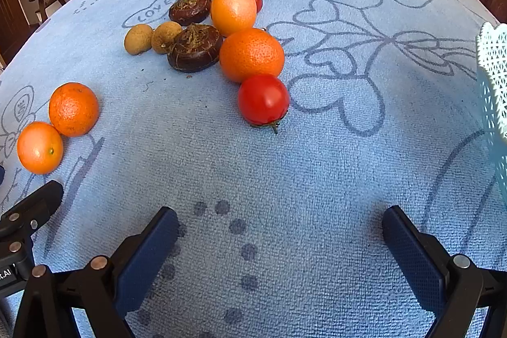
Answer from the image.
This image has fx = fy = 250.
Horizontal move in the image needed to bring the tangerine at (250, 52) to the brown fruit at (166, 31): left.
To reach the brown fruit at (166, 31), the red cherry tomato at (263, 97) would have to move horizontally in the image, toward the left.
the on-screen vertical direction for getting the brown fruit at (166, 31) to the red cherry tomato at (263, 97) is down
